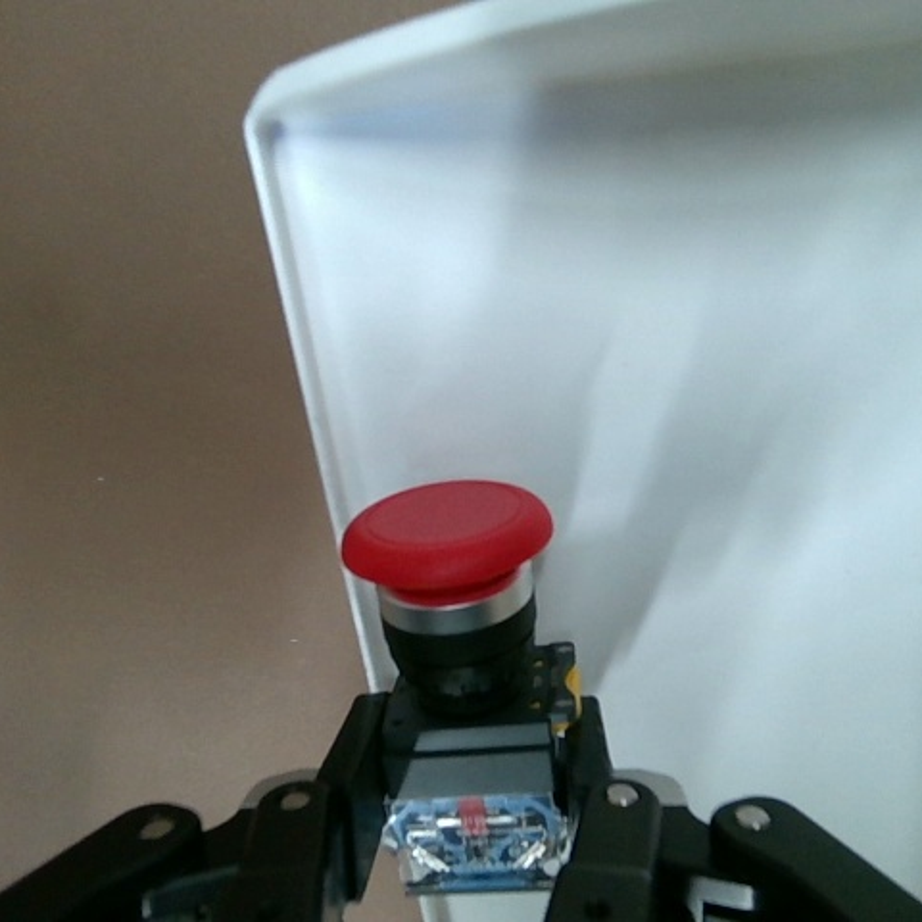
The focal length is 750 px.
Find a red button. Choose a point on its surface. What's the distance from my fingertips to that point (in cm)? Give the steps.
Where the fingertips would meet: at (476, 734), depth ≈ 16.4 cm
Red button: at (446, 542), depth ≈ 13.5 cm
Ahead = object depth - fingertip depth = 13.5 - 16.4 = -2.9 cm
Right of the fingertips ≈ -0.3 cm
Down from the fingertips ≈ -4.6 cm
Total distance = √(ahead² + right² + down²) = √((-2.9)² + (-0.3)² + (-4.6)²) = 5.4 cm
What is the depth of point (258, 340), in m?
0.298
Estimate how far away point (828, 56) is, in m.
0.201
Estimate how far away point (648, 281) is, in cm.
22.2
